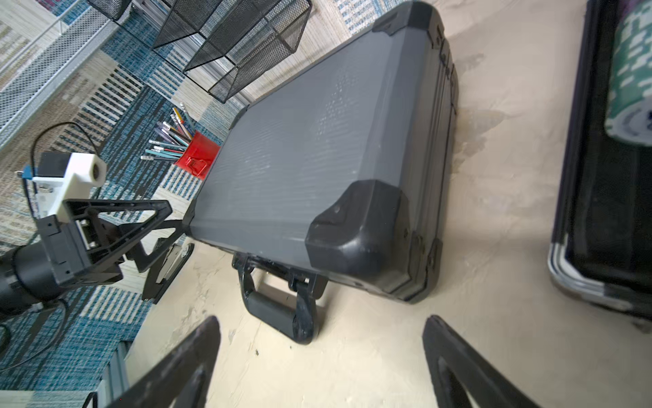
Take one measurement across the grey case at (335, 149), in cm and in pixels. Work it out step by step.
Physical span ≈ 20.2 cm
Edges: (305, 272), (365, 30)
Span in pixels = √((365 - 305)² + (272 - 30)²) = 249 px
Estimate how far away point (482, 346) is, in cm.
14.5
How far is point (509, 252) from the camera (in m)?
0.157
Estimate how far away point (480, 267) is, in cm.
16.4
